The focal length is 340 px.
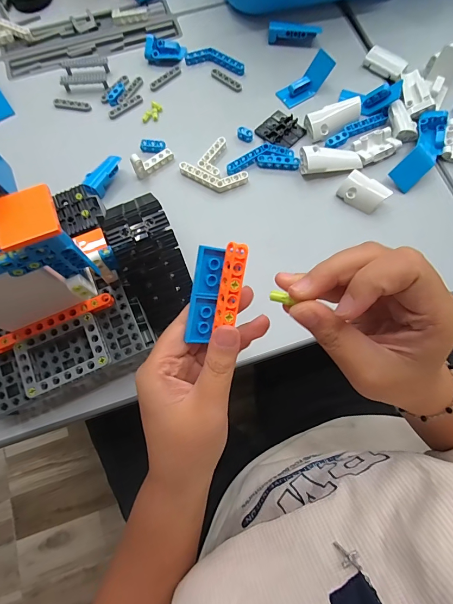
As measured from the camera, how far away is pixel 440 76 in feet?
1.350

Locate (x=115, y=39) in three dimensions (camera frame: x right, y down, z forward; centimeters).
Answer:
(-15.2, -36.1, 46.2)

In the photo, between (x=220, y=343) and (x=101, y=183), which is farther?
(x=101, y=183)

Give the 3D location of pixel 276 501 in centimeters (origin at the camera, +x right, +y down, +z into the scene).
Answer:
(4.6, 18.4, 31.0)

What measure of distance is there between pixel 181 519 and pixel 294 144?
396mm

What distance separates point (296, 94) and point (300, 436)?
434mm

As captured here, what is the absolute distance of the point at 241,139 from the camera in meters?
0.409

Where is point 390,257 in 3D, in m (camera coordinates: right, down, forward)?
(0.075, -0.020, 0.153)

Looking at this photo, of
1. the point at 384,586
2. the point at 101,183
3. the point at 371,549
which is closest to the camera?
the point at 384,586

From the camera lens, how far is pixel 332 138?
0.398m

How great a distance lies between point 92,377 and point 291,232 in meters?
0.261

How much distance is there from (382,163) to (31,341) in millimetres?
416

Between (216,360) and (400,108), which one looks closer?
(216,360)

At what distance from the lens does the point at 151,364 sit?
206mm

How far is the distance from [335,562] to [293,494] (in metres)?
0.096

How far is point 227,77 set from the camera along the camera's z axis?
0.433m

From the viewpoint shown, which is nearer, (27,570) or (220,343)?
(220,343)

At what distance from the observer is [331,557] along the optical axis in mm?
211

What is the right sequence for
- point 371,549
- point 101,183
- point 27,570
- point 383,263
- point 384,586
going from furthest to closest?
point 27,570, point 101,183, point 371,549, point 384,586, point 383,263

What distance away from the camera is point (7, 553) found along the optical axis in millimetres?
802

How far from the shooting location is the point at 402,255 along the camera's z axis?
0.150m

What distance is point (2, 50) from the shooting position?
1.498 feet

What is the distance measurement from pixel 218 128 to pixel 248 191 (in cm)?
9.7
